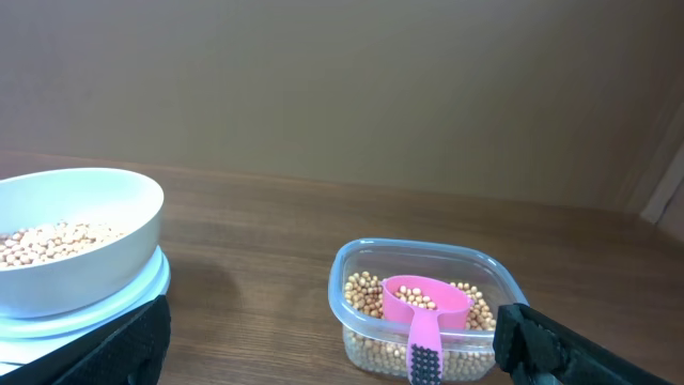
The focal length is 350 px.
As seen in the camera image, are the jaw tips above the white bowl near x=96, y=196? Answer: No.
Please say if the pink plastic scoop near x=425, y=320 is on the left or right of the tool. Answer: right
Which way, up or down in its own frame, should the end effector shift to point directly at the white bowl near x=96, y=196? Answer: Move the gripper down.
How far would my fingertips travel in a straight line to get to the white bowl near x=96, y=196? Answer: The gap is 15 inches.
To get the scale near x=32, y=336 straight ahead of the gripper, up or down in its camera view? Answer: It's down.
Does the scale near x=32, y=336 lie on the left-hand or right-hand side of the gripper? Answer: Left, I think.
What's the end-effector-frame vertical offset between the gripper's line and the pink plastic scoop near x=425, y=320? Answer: 5 inches down relative to the gripper axis.
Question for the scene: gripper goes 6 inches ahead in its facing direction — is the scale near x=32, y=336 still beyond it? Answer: No.
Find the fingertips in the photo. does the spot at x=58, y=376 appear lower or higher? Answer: In the photo, the spot at x=58, y=376 appears lower than the fingertips.
